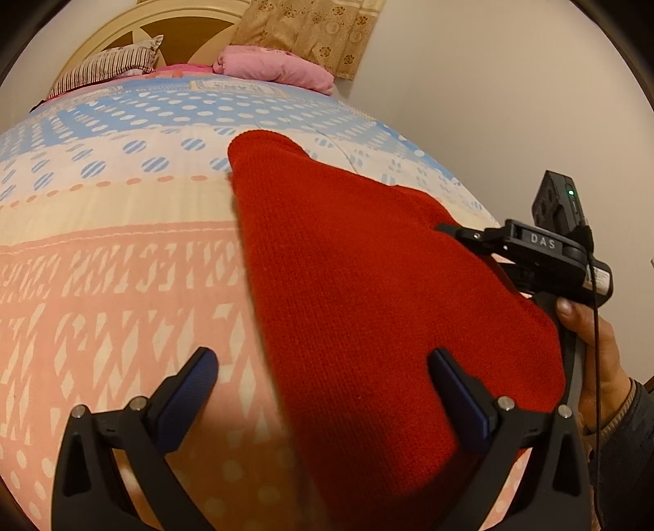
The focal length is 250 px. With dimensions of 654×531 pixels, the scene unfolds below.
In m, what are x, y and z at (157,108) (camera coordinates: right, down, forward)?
(-0.291, -0.311, 0.301)

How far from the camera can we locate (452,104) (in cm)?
115.2

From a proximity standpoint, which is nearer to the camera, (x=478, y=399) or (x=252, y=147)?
(x=478, y=399)

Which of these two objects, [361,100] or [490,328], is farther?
[361,100]

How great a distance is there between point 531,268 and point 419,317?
0.492 feet

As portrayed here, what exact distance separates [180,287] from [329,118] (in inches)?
21.95

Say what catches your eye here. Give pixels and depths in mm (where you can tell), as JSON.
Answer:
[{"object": "wall", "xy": [490, 102], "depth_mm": 923}, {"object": "pink pillow", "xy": [274, 69], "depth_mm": 762}, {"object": "round headboard", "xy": [179, 29]}, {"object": "bedsheet", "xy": [122, 265], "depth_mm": 112}, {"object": "striped pillow", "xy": [110, 65]}, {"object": "red knitted garment", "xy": [368, 285], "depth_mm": 116}]

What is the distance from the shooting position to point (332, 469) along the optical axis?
7.4 centimetres

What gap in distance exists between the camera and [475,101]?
1003 mm

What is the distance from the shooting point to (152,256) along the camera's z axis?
124mm

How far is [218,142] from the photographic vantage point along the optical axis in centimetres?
24.7

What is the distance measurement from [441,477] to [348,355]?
0.07 metres

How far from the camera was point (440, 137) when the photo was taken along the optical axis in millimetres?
1328

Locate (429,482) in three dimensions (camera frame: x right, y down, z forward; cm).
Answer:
(4.1, 7.5, 6.5)

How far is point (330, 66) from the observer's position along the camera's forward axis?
1148 millimetres

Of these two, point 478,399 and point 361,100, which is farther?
point 361,100

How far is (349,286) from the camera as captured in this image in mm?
112

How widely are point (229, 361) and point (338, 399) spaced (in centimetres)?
5.1
